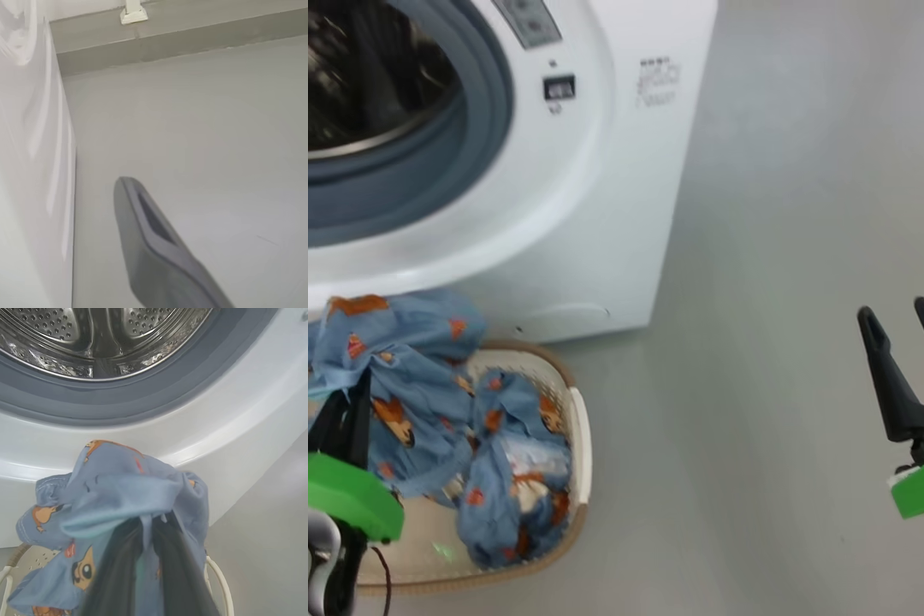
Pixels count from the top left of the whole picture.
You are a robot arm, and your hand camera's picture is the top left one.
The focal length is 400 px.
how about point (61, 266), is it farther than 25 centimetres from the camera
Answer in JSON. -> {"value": true}
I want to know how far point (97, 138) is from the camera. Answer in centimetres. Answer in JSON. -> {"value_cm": 85.5}
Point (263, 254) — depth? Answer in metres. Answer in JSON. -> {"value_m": 0.627}
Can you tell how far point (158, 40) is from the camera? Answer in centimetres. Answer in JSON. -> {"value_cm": 104.1}
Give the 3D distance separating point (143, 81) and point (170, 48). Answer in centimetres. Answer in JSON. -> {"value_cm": 12.9}
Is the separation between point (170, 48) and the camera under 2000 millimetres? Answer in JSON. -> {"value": true}
